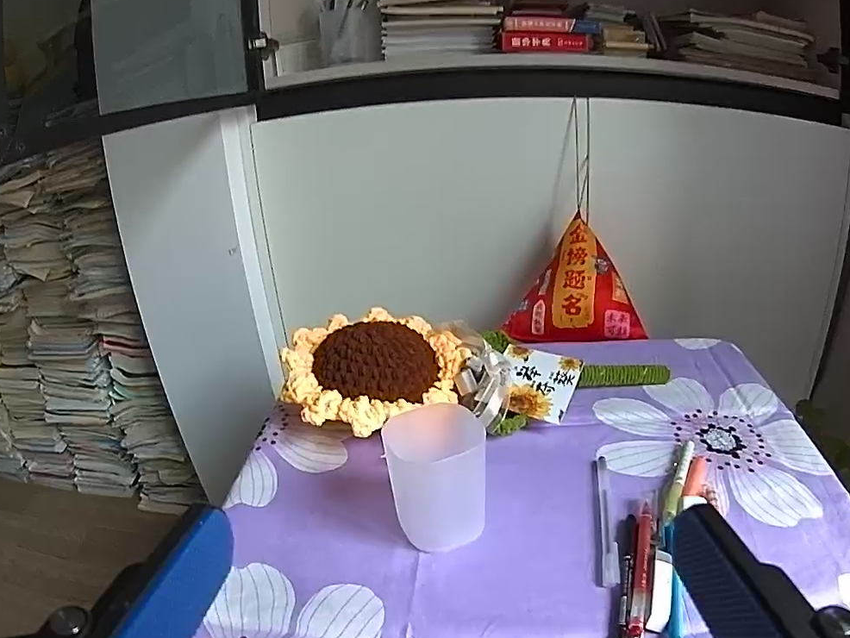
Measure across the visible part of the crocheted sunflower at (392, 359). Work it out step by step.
Real size ≈ 20.0 cm
Edges: (285, 400), (455, 336)
Size in the image = sqrt((455 - 285)^2 + (400 - 336)^2) = 182 px
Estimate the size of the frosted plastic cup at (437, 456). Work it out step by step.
Real size ≈ 11.4 cm
Edges: (427, 406), (456, 547)
Size in the image = sqrt((456 - 427)^2 + (547 - 406)^2) = 144 px
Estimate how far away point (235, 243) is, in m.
0.761
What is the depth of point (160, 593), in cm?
7.7
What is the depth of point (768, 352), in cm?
92.5
